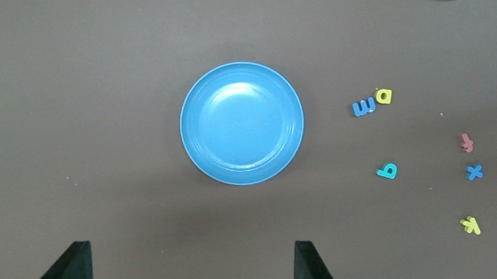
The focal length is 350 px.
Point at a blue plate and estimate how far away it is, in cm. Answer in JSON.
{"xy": [241, 121], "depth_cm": 56.4}
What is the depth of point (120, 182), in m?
0.58
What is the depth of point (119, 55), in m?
0.56
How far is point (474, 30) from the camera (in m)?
0.57
